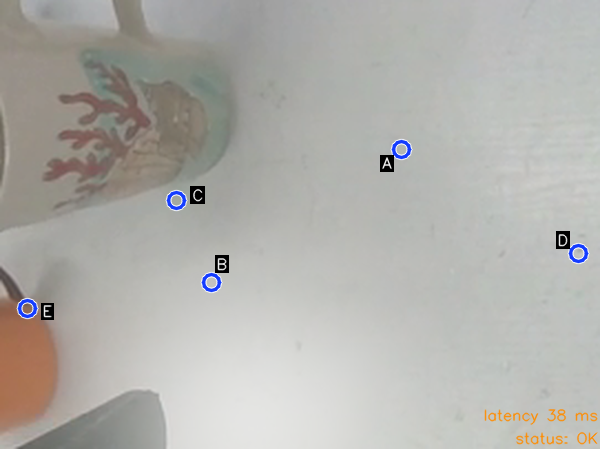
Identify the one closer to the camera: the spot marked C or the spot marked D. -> The spot marked D, it seems.
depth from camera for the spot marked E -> Estimated at 54.6cm.
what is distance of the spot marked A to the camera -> About 40.8cm.
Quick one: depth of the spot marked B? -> Approximately 47.6cm.
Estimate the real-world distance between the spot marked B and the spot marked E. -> It comes to 13.5cm.
